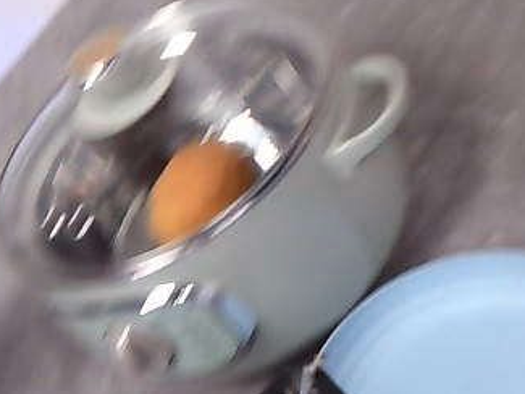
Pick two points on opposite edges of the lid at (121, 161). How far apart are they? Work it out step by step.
Actual size ≈ 22.7 cm
Edge pixels: (10, 249), (303, 19)
Size in pixels = sqrt((303 - 10)^2 + (249 - 19)^2) = 372 px
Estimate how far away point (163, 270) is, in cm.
36.8
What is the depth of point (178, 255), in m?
0.365
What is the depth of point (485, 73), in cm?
54.4
